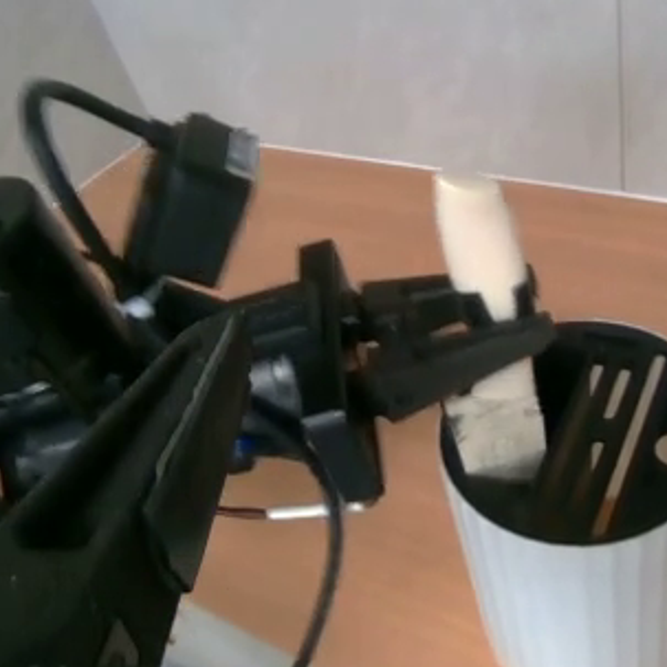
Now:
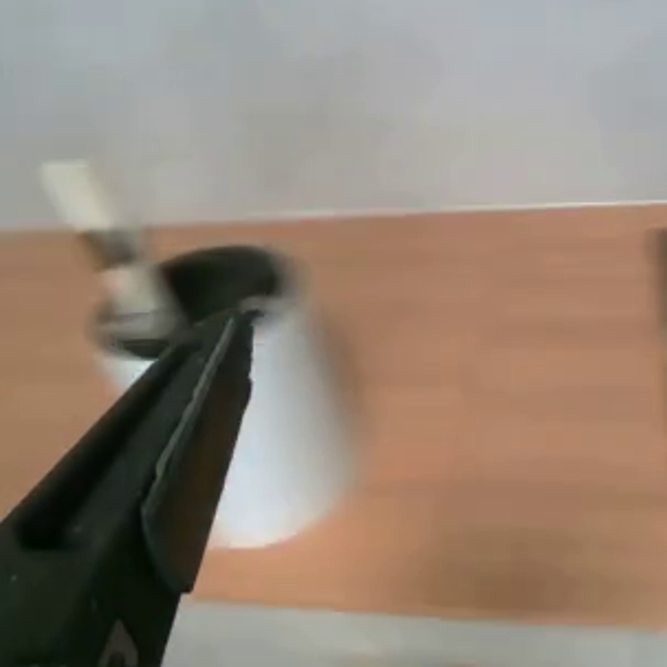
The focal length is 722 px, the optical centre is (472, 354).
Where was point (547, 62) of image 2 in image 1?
out of view
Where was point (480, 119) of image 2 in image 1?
out of view
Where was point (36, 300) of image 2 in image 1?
[362, 255]
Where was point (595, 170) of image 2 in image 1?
out of view
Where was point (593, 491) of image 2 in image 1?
out of view
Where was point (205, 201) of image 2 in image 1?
[559, 167]
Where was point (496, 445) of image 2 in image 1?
out of view
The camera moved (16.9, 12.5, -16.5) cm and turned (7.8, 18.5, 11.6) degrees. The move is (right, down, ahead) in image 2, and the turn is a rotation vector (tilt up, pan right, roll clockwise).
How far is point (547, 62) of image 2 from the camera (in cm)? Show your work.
In image 1: out of view, so can't triangulate
Estimated depth ~ 83.0 cm
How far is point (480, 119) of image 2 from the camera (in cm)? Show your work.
In image 1: out of view, so can't triangulate
Estimated depth ~ 88.4 cm
